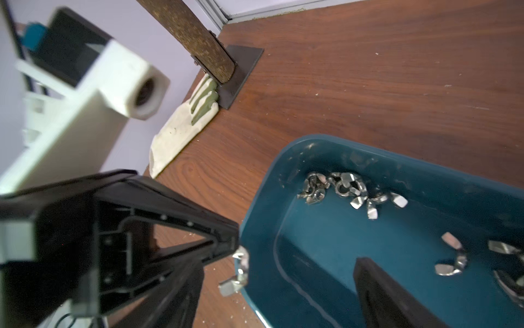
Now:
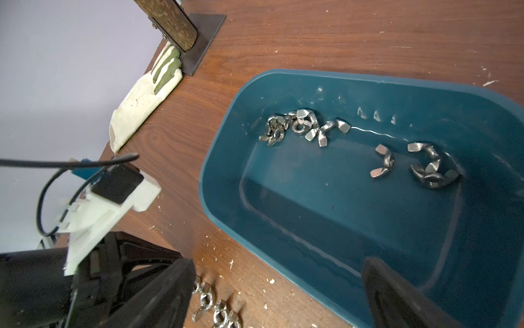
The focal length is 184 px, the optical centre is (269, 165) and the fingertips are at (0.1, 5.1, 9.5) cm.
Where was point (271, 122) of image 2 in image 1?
[311, 179]
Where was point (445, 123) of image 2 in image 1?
out of view
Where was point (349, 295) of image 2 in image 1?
out of view
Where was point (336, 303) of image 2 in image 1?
out of view
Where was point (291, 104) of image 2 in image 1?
[335, 163]
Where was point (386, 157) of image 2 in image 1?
[459, 256]
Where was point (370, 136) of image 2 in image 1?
[434, 216]
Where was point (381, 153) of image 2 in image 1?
[451, 245]
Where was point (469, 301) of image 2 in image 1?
out of view
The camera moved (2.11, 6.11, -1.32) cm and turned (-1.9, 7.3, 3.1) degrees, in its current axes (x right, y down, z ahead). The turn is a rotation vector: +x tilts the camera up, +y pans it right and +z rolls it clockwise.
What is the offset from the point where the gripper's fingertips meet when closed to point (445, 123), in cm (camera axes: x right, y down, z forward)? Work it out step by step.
Match in image 1: out of view, so can't triangulate
Depth: about 14.9 cm
Right of the camera: about 14.3 cm
Down from the camera: about -3.1 cm
From the fingertips = (right, down, depth) - fingertips = (14.3, -3.1, 14.9) - (0.1, 5.1, 9.5) = (14.2, -8.2, 5.4) cm
Between the fingers? no
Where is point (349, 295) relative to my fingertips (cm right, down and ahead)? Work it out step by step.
Match in image 1: out of view, so can't triangulate
Depth: about 13.8 cm
Right of the camera: about 5.9 cm
Down from the camera: about 9.2 cm
From the fingertips = (right, down, depth) - fingertips = (5.9, 9.2, 13.8) - (0.1, 5.1, 9.5) = (5.8, 4.1, 4.3) cm
Between the fingers? no
